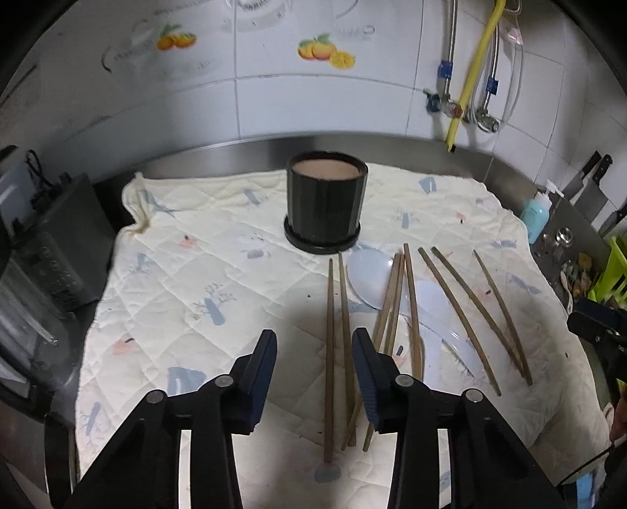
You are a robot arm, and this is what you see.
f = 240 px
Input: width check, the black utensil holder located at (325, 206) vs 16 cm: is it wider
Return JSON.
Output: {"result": false}
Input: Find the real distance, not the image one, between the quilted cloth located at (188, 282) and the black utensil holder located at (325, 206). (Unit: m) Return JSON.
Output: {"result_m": 0.20}
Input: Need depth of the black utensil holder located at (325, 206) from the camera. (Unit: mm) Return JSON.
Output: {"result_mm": 276}
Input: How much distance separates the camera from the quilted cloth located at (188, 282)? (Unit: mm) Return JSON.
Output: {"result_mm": 282}
